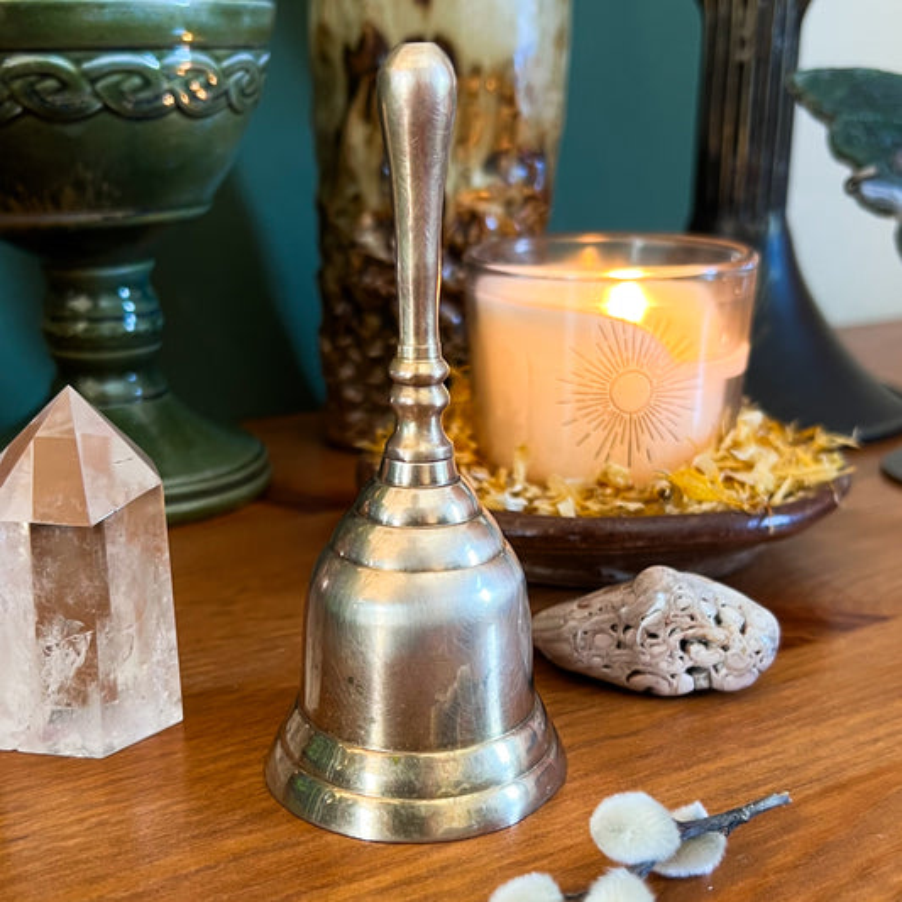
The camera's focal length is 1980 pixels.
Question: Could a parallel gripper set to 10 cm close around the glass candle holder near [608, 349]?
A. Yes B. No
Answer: A. Yes

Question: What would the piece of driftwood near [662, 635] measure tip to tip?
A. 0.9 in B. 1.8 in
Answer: B. 1.8 in

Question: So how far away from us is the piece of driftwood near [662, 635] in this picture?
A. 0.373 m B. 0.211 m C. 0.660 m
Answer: A. 0.373 m

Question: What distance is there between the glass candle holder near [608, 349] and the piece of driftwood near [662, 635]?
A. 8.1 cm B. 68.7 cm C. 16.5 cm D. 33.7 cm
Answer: A. 8.1 cm

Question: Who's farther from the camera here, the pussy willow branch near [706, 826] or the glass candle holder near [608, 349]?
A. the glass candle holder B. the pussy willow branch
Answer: A. the glass candle holder

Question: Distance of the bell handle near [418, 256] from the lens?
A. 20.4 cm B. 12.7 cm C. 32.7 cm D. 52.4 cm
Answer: C. 32.7 cm

